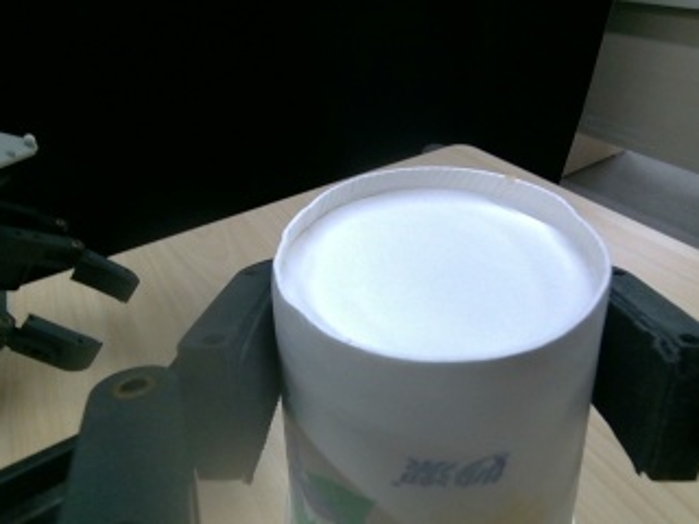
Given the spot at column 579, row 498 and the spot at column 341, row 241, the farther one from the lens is the spot at column 579, row 498.
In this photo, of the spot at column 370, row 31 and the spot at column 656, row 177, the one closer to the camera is the spot at column 370, row 31.
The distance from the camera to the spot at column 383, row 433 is 68 millimeters.
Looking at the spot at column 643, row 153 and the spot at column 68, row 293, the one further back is the spot at column 643, row 153.
